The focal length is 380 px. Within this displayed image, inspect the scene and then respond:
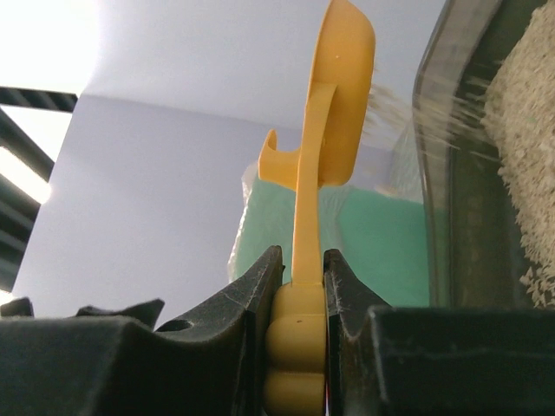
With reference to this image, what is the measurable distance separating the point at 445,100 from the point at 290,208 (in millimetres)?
192

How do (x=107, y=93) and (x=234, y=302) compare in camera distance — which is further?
(x=107, y=93)

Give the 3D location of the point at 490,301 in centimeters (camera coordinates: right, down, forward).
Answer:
(20.4, 9.0, 33.9)

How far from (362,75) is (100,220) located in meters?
0.950

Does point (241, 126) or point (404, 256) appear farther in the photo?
point (241, 126)

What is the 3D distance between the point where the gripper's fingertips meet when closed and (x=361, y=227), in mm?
250

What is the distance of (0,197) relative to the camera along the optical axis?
244.2 centimetres

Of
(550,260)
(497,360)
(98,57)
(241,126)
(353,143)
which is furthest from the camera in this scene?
(241,126)

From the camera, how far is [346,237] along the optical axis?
381mm

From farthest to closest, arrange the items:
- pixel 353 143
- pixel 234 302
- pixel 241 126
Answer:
pixel 241 126, pixel 353 143, pixel 234 302

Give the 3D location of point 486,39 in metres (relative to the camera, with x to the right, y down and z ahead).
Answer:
(0.187, -0.152, 0.316)

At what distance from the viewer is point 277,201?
392 millimetres

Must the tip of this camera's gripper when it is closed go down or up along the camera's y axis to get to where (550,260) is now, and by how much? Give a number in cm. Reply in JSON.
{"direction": "down", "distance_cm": 2.3}

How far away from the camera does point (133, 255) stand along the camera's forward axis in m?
0.962

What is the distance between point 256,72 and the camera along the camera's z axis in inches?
33.20

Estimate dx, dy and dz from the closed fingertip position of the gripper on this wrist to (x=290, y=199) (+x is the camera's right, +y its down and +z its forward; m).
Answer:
(0.002, -0.027, 0.243)

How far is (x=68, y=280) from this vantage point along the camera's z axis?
3.168 ft

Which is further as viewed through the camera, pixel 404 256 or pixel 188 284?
pixel 188 284

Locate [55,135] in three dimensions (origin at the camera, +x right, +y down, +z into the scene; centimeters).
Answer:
(-70.7, -23.3, 129.1)

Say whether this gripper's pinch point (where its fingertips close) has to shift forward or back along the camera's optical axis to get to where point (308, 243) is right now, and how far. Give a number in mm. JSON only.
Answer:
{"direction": "back", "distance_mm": 21}

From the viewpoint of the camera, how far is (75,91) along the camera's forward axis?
1.074 metres

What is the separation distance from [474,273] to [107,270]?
86.0 centimetres

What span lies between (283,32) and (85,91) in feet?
2.057

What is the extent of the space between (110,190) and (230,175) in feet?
0.999

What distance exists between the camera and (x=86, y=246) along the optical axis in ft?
3.221

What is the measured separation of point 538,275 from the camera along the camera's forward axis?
11.15 inches

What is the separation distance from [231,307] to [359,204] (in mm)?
330
